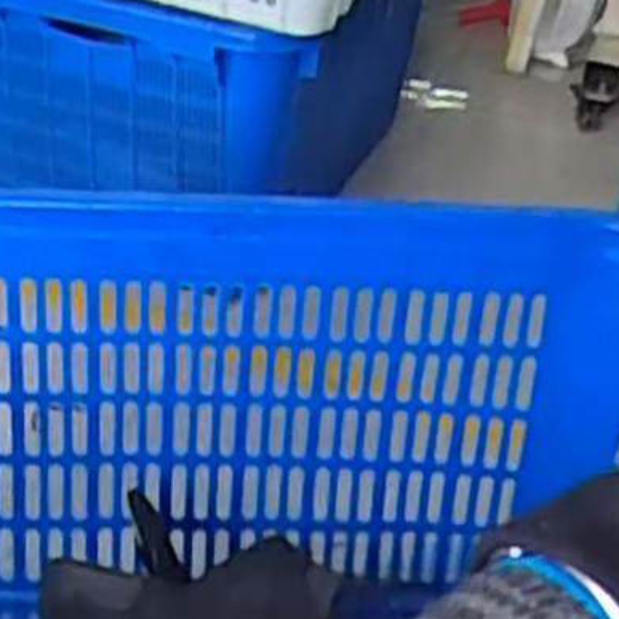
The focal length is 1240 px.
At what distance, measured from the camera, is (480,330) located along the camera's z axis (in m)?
1.035

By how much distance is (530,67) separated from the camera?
89.94 inches

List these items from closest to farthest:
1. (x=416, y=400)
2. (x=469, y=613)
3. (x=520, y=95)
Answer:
(x=469, y=613)
(x=416, y=400)
(x=520, y=95)

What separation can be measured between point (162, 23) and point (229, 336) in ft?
1.393

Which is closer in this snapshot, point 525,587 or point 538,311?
point 525,587

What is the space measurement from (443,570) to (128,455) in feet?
0.990

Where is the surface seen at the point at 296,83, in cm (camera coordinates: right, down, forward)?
(-1.4, -25.3, 137.4)

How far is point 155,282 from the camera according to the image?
99.4 cm

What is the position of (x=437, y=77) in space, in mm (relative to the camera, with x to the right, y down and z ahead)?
(257, -465, 2454)

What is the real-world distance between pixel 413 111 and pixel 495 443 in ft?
3.696

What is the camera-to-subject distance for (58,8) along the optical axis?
4.405 feet

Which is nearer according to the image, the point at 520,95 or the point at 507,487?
the point at 507,487

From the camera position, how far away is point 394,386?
1061mm

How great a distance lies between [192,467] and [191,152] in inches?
17.96

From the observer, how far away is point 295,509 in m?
1.119

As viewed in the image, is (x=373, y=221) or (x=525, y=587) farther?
(x=373, y=221)

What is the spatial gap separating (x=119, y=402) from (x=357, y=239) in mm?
254

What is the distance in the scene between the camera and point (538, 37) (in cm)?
222.2

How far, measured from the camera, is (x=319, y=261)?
98.6cm

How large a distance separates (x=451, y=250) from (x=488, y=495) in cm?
24.7

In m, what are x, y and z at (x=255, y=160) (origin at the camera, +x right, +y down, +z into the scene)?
(-0.066, -0.181, 1.499)

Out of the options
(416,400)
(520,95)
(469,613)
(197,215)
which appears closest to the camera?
(469,613)

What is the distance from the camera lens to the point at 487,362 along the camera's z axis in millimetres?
1046
